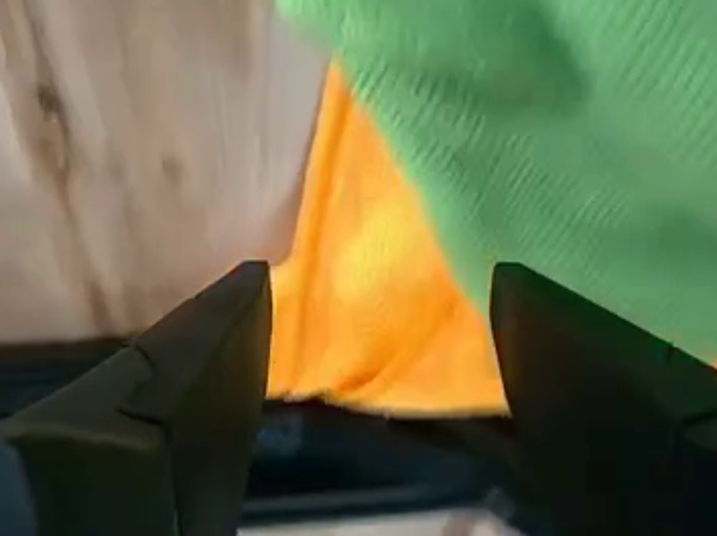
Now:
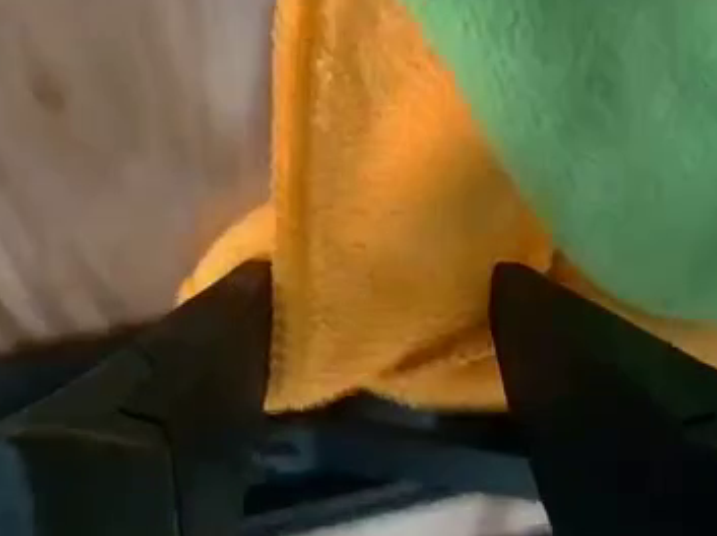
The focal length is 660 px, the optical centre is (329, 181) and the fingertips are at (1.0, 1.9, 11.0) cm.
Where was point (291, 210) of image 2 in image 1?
[305, 267]
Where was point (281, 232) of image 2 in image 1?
[297, 281]
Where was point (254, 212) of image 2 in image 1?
[283, 264]
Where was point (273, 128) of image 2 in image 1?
[301, 212]
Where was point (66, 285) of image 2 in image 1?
[148, 296]
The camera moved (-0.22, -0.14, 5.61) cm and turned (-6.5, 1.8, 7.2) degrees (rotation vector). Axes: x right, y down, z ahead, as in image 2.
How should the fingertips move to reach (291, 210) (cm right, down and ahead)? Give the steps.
Match in image 1: (305, 267)
Lens distortion: small, but the shift is too small to rely on once the turn is undone
Depth by eye ≈ 10.2 cm
Right of the camera = (x − centre x) × depth ÷ focal length = (291 − 329) × 10.2 ÷ 660 = -0.6 cm
Down from the camera = (y − centre y) × depth ÷ focal length = (210 − 181) × 10.2 ÷ 660 = 0.4 cm
From the fingertips = (right, down, depth) − fingertips = (-0.6, 0.4, 10.2) − (1.0, 1.9, 11.0) = (-1.6, -1.5, -0.8) cm
Between the fingers? maybe
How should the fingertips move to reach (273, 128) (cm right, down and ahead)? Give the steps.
Match in image 1: (301, 212)
Lens distortion: small
With the camera's turn undone = (301, 212) rotated by (6.5, -1.8, -7.2) degrees = (280, 142)
Shift in y = 142 − 128 = 14 px
Pixels from centre = 142 − 181 = -39 px
Depth = (focal length × move down − pixels from centre × move ahead) ÷ shift = (660 × (-0.14) − (-39) × 5.61) ÷ 14 = (-92.4 − (-218.79)) ÷ 14 = 126.39 ÷ 14 = 9.0 cm
Right of the camera = (x − centre x) × depth ÷ focal length = (273 − 329) × 9.0 ÷ 660 = -0.8 cm
Down from the camera = (y − centre y) × depth ÷ focal length = (128 − 181) × 9.0 ÷ 660 = -0.7 cm
From the fingertips = (right, down, depth) − fingertips = (-0.8, -0.7, 9.0) − (1.0, 1.9, 11.0) = (-1.8, -2.6, -2.0) cm
Between the fingers? no
